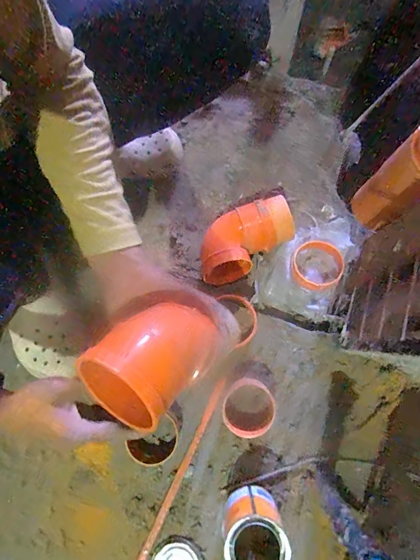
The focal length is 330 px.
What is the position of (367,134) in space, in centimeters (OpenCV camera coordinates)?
(33.7, -31.2, 71.4)

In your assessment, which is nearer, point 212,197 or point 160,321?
point 160,321

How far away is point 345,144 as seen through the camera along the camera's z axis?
74.6 cm

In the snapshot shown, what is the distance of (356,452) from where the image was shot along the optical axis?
53.9cm

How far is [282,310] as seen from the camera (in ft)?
2.02

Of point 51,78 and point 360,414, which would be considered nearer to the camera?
point 51,78

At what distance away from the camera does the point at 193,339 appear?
15.14 inches

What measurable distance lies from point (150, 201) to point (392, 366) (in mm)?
507

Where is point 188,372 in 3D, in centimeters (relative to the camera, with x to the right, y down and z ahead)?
(-2.4, 10.7, 38.7)

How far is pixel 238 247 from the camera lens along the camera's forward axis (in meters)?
0.56

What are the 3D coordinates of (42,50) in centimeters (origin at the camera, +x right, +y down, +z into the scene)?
(-15.1, -20.8, 30.2)

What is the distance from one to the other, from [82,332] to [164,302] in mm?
241

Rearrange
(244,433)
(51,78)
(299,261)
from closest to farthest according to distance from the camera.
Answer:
(51,78) < (244,433) < (299,261)

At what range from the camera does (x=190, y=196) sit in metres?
0.67

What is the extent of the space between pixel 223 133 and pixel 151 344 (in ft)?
1.64

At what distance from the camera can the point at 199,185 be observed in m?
0.67

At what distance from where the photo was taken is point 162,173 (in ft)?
2.12

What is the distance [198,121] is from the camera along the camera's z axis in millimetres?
692

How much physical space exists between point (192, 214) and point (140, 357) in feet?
1.18

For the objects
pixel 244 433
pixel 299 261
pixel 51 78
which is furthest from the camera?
pixel 299 261

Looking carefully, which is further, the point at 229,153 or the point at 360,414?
the point at 229,153

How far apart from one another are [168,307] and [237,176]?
1.316 feet

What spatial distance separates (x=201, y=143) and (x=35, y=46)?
41.7cm
